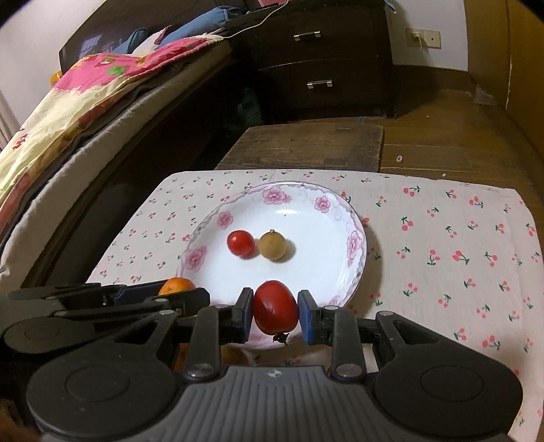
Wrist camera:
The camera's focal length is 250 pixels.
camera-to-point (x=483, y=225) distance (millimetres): 202
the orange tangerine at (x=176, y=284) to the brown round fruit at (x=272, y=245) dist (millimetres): 101
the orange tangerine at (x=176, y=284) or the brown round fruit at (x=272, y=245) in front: orange tangerine
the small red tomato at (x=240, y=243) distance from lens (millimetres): 258
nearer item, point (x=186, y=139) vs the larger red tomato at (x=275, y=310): larger red tomato at (x=275, y=310)
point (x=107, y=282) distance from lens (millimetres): 315
